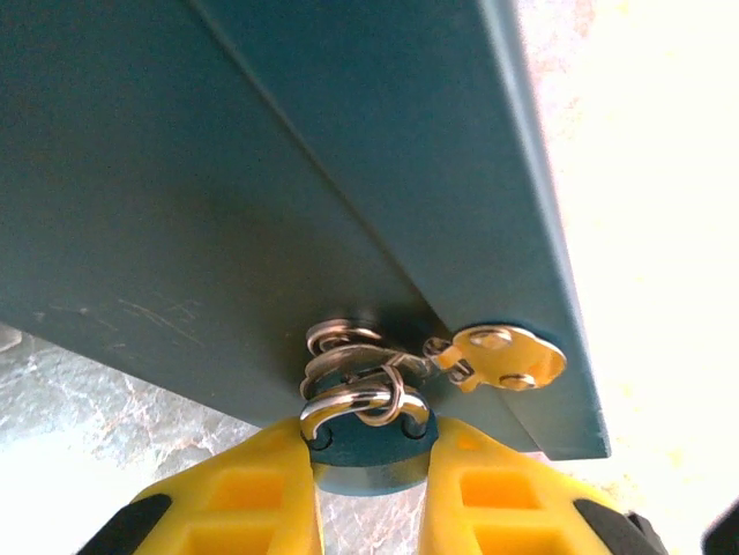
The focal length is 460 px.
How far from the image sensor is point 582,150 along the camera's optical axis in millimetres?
624

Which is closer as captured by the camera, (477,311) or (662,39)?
(477,311)

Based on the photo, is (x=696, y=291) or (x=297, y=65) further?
(x=696, y=291)

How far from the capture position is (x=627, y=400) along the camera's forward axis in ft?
1.93

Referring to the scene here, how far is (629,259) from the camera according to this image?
0.59m

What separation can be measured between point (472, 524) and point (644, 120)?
67.0 cm

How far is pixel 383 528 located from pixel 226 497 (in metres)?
0.23

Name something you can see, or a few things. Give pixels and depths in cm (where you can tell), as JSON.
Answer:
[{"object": "small gold-coloured plate", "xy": [508, 357], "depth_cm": 7.3}, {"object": "padlock", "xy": [366, 438], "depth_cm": 8.2}, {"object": "tin", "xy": [230, 174]}, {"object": "curved silver shackle", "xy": [352, 400], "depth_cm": 7.7}]

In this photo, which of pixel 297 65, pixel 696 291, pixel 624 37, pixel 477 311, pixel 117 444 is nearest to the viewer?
pixel 297 65

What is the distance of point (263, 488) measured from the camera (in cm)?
7.0

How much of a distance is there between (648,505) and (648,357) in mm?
188

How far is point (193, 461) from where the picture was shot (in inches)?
5.97

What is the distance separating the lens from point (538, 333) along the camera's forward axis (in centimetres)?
7.0

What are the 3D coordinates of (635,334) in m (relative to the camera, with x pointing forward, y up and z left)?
(0.584, -0.073, -0.352)

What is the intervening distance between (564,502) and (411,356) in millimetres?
34

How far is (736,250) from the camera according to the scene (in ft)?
1.73

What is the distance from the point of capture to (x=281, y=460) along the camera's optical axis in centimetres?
7.4

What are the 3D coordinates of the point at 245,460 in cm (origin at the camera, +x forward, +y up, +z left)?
(7.3, -3.0, 1.9)
